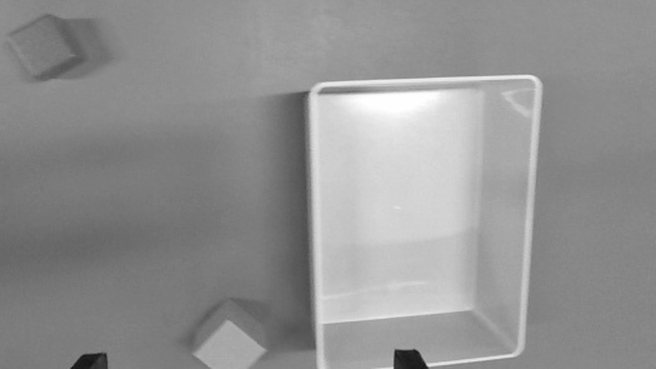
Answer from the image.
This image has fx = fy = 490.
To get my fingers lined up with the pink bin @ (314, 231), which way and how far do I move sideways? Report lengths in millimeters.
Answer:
47 mm right
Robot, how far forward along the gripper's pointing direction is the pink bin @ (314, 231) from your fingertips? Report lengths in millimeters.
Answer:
363 mm
